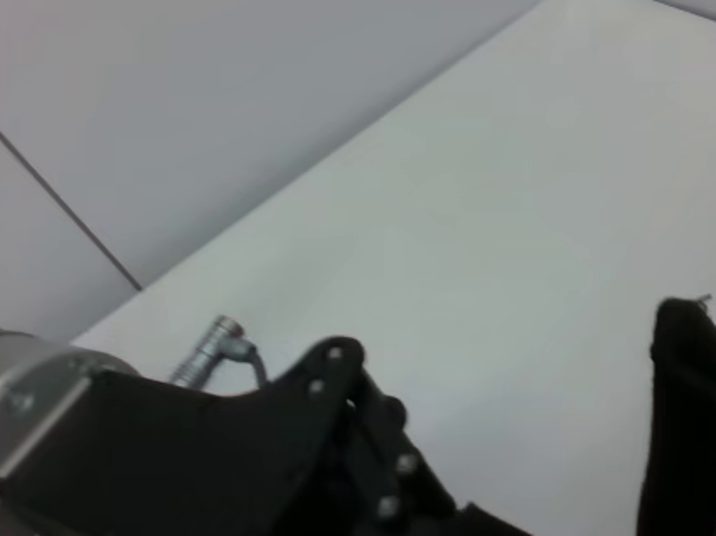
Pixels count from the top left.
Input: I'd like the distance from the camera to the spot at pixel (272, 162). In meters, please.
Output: 0.762 meters
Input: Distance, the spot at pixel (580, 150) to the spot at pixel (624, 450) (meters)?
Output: 0.225 meters
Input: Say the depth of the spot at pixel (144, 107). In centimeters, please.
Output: 71.0 centimeters
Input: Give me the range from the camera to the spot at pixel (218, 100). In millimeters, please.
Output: 726 millimeters
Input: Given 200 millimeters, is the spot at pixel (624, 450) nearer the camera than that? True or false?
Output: false
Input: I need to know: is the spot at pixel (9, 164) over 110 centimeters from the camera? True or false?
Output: false
